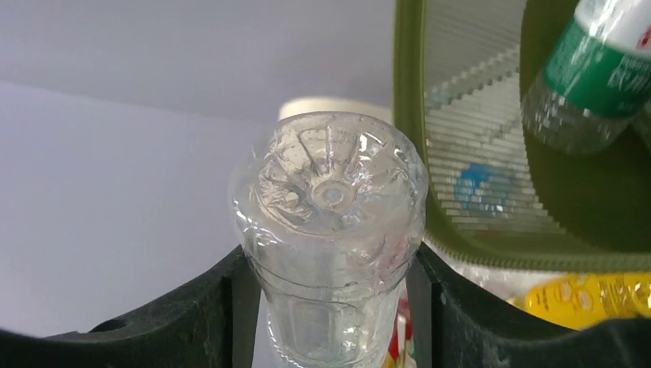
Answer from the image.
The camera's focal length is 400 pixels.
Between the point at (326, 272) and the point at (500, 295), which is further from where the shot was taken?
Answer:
point at (500, 295)
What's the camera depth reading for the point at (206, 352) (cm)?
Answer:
8.6
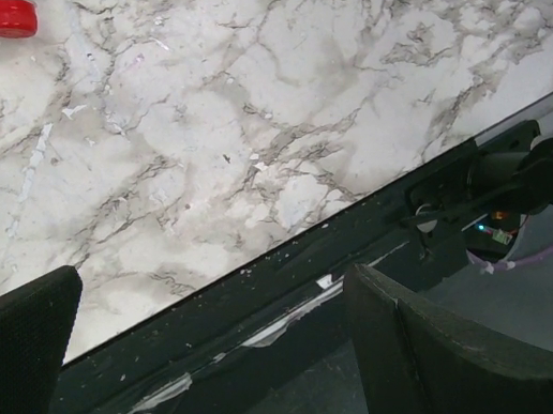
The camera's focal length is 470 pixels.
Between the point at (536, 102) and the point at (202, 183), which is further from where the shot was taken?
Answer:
point at (536, 102)
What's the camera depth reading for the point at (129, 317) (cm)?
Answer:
37.1
